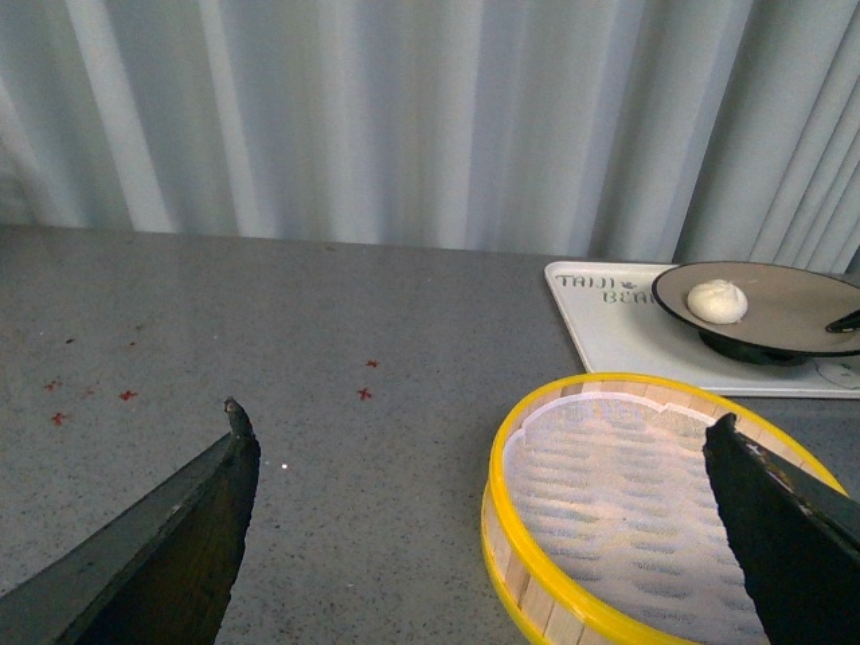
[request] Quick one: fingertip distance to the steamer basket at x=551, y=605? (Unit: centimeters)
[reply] 21.2
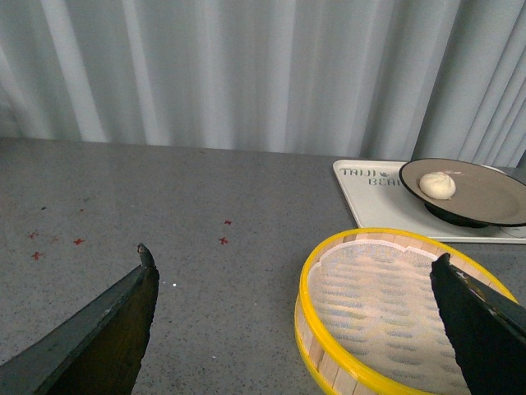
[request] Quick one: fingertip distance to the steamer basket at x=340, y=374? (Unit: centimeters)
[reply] 21.6
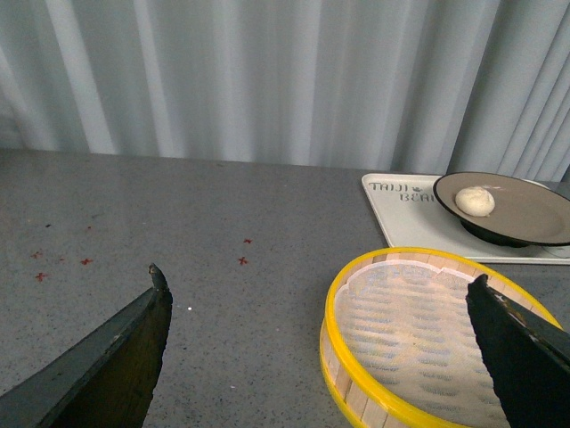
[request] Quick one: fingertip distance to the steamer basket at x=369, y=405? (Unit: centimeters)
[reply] 21.6
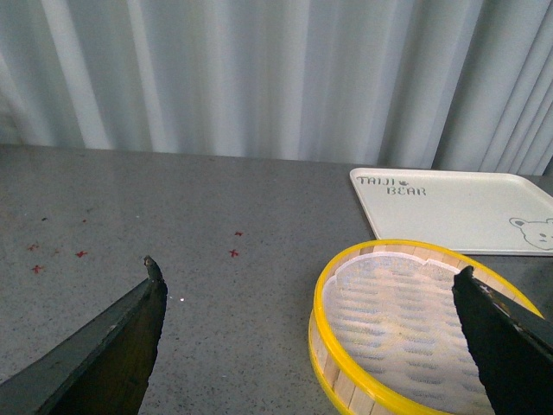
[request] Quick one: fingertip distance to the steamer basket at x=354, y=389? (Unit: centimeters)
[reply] 21.2
